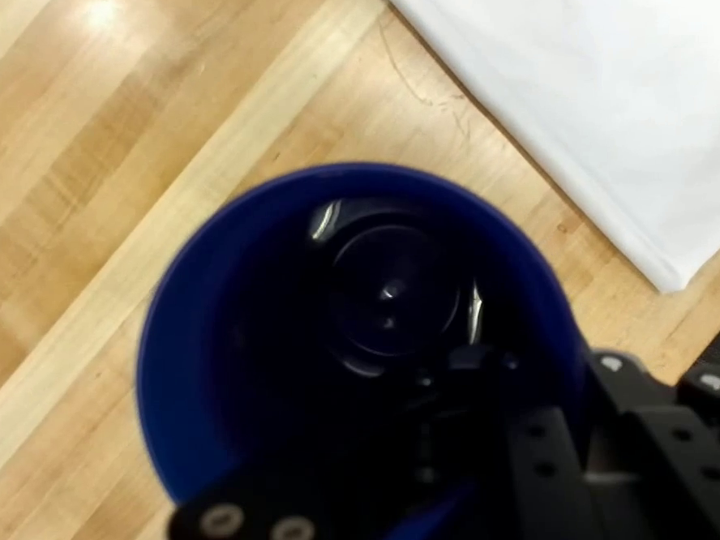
distance from camera to the surface at [623, 59] in inches? Number only.
12.3

Work out how far the surface at [585, 103] is from the camera's viewpoint. Report lengths in inches. Number only.
12.3

I'd like the distance from the camera to the surface at [194, 87]. Report lengths in inches. Number only.
13.0

Please tell me the depth of the surface at [706, 255] as seen from the camera. Report lengths in inches. Number only.
12.2

camera to the surface at [257, 135] distance pls
Report lengths in inches. Number only.
12.9

